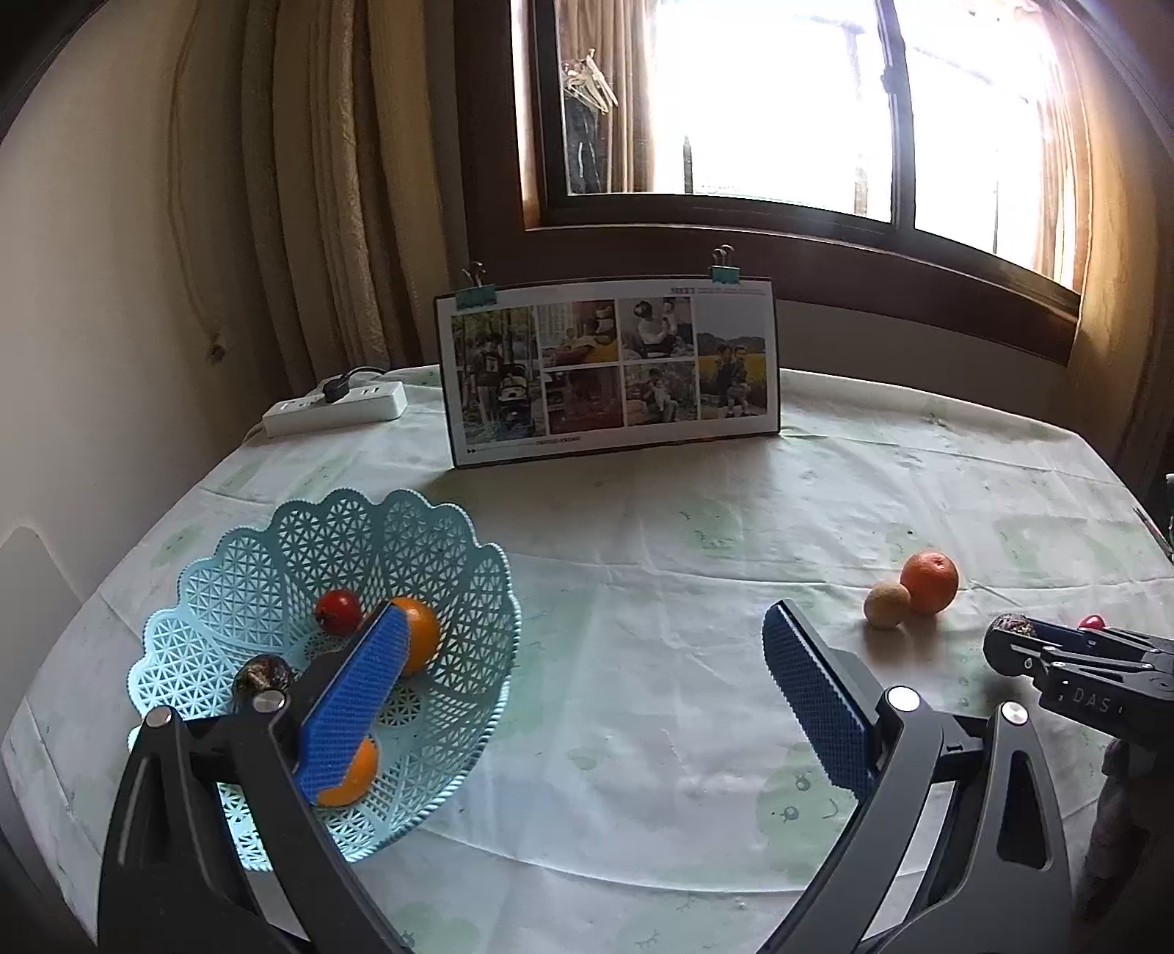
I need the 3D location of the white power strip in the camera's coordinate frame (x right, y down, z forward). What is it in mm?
(-226, -85, 446)
